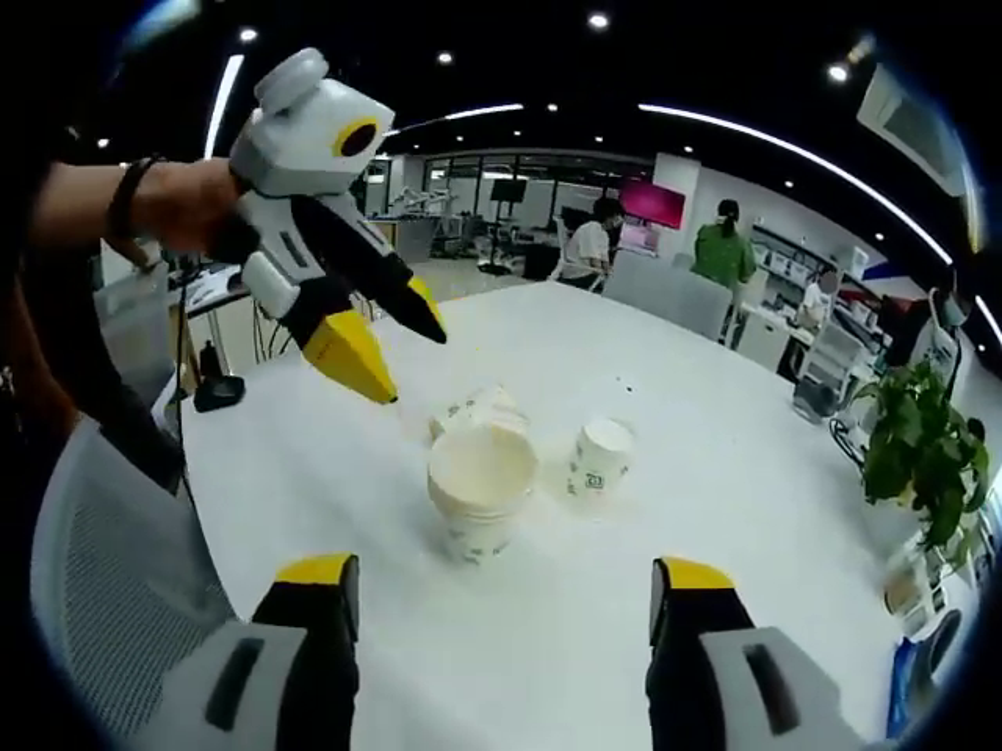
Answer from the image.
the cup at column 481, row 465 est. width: 6.2 cm
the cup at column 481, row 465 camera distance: 21.5 cm
